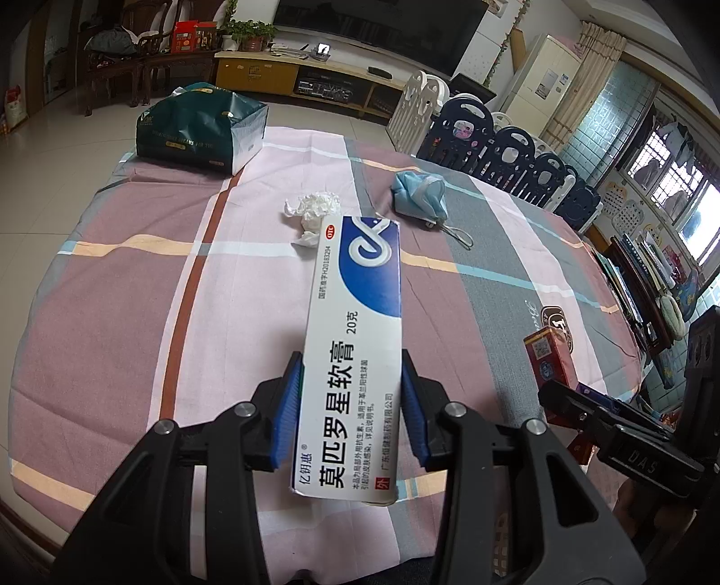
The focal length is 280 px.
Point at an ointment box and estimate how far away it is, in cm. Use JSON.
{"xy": [356, 351], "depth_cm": 10.9}
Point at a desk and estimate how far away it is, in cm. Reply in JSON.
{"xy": [135, 315], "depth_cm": 15.6}
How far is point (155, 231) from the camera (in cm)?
20.3
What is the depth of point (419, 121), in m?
1.370
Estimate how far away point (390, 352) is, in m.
0.109
